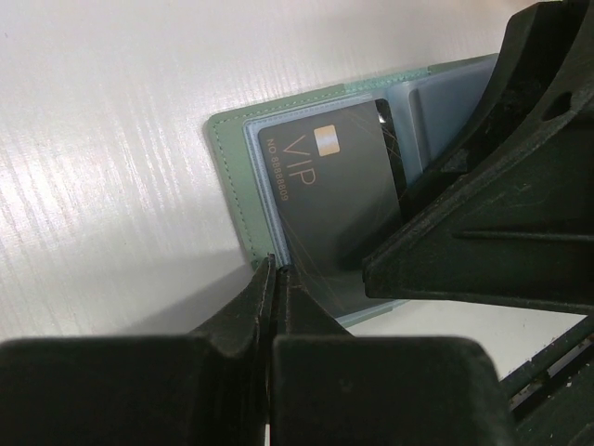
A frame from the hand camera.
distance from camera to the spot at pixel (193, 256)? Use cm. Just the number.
13.9

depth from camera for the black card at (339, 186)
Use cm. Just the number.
15.2

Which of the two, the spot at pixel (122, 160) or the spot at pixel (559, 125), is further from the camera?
spot at pixel (122, 160)

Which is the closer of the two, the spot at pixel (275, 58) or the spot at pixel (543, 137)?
spot at pixel (543, 137)

